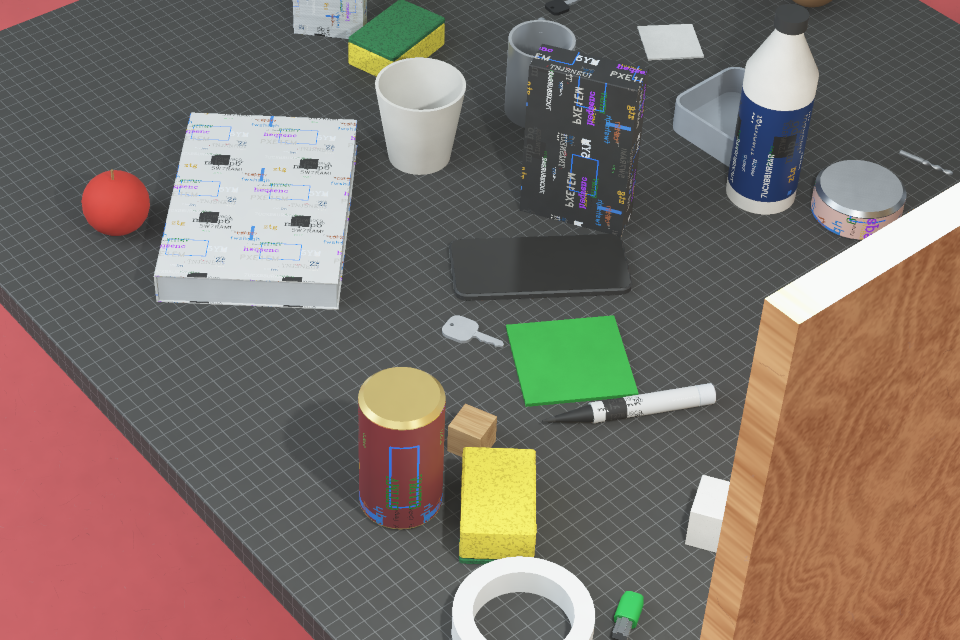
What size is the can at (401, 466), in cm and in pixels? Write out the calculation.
Real size: about 13.2 cm
Endpoints: (401, 367), (401, 528)
Apparent size = 528 - 367 = 161 px
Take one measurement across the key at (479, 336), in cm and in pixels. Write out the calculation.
Real size: about 5.7 cm
Endpoints: (445, 323), (503, 345)
Apparent size = sqrt((503 - 445)^2 + (345 - 323)^2) = 62 px
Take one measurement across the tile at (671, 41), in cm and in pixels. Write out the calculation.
Real size: about 5.8 cm
Endpoints: (643, 43), (697, 40)
Apparent size = sqrt((697 - 643)^2 + (43 - 40)^2) = 54 px
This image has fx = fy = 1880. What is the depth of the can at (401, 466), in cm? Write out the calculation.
Depth = focal length * real size / apparent size = 1880 * 13.2 / 161 = 154.1 cm
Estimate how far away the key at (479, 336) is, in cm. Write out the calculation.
Depth = focal length * real size / apparent size = 1880 * 5.7 / 62 = 172.8 cm
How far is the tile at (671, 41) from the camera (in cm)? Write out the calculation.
Depth = focal length * real size / apparent size = 1880 * 5.8 / 54 = 201.9 cm
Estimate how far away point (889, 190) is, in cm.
175.8
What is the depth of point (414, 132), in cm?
176.0
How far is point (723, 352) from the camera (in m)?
1.64
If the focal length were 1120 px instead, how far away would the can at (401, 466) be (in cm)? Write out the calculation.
Depth = focal length * real size / apparent size = 1120 * 13.2 / 161 = 91.8 cm
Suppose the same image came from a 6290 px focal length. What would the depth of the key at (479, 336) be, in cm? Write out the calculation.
Depth = focal length * real size / apparent size = 6290 * 5.7 / 62 = 578.3 cm
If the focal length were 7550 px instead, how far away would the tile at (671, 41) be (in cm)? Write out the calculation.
Depth = focal length * real size / apparent size = 7550 * 5.8 / 54 = 810.9 cm
